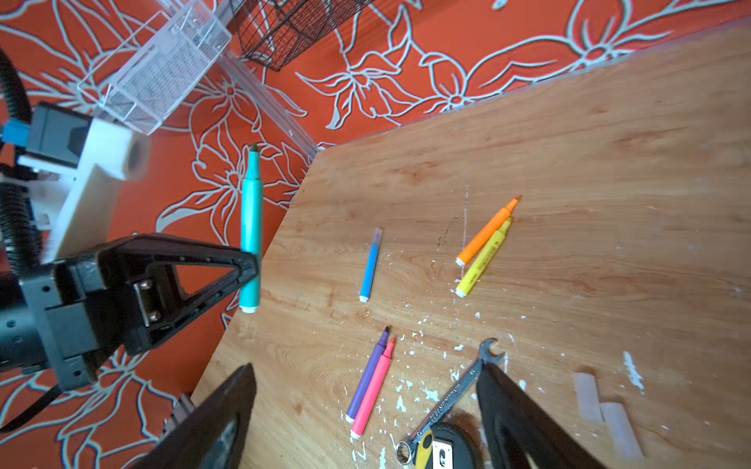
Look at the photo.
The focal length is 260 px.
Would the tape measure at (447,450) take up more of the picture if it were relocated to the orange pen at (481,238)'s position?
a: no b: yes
a
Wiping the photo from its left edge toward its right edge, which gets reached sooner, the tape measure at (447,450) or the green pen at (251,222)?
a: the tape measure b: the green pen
b
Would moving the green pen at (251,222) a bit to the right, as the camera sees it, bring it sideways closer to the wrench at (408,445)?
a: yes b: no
a
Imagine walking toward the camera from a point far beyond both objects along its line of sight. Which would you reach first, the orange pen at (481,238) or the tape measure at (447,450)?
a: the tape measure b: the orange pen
b
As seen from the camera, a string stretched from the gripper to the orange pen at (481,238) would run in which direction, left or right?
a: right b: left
a
